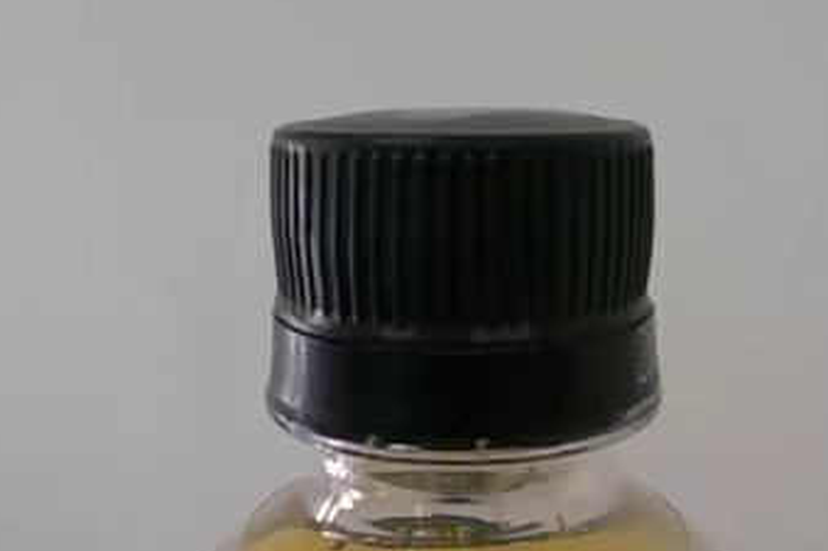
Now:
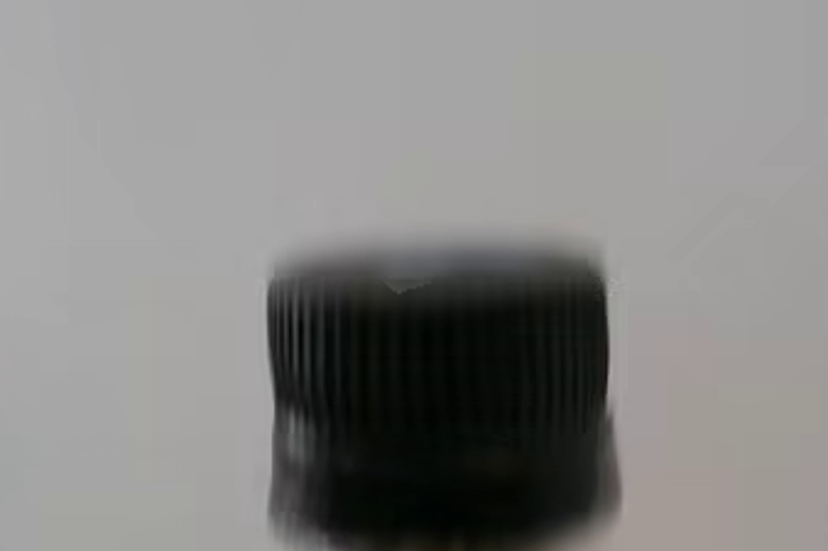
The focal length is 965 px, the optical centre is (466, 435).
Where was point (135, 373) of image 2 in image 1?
[237, 496]
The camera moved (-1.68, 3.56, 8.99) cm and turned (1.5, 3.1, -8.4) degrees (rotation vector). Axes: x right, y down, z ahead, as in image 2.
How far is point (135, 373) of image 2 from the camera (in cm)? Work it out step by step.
Match in image 1: (237, 496)
Lens distortion: small
Corrected for the turn = (237, 496) rotated by (-1.5, -3.1, 8.4) degrees = (172, 484)
Shift in y = 484 − 373 = 111 px
Pixels from centre = 484 − 435 = 49 px
Depth = (focal length × move down − pixels from centre × move ahead) / shift = (965 × 3.56 − 49 × 8.99) / 111 = (3435.4 − 440.51) / 111 = 2994.89 / 111 = 27.0 cm
